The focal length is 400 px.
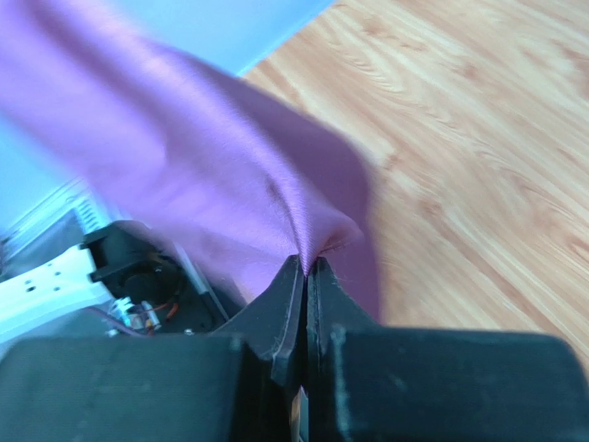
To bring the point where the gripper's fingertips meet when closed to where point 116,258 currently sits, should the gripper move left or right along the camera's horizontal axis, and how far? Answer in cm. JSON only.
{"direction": "left", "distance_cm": 21.3}

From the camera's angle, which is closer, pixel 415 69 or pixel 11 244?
pixel 415 69

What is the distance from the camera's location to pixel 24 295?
442 millimetres

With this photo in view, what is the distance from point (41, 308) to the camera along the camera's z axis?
1.472 feet

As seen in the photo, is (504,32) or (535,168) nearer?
(535,168)

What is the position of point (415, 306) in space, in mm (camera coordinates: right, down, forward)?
(149, 105, 481)

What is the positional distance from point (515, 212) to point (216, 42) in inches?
22.12

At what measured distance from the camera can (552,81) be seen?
20.88 inches

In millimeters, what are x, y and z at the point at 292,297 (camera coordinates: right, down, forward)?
(0, 20, 102)

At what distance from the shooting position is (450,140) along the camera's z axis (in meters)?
0.545

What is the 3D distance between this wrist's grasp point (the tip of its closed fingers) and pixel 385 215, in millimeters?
406

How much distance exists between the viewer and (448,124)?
555 mm

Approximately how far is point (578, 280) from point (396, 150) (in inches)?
10.83

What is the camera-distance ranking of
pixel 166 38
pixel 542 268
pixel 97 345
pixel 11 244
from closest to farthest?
pixel 97 345
pixel 542 268
pixel 166 38
pixel 11 244

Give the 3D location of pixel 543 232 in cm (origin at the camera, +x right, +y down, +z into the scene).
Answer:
(30.1, 1.4, 46.5)

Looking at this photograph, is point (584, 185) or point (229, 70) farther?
point (229, 70)

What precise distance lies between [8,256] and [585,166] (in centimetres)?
92.3

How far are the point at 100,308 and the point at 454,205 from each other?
53.8 centimetres

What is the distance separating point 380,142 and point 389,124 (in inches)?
1.28

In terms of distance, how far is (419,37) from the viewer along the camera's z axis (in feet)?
2.052

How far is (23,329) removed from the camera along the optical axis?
457 millimetres

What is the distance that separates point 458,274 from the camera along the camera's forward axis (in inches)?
18.85

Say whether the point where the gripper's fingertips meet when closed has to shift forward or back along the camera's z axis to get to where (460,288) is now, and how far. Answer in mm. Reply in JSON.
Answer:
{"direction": "forward", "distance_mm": 323}

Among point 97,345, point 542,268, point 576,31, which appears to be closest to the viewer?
point 97,345

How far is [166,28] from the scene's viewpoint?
0.639m

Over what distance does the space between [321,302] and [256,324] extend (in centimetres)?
2.0

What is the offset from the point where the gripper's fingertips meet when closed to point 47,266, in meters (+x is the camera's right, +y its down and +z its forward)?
(-0.288, 0.035, 0.311)
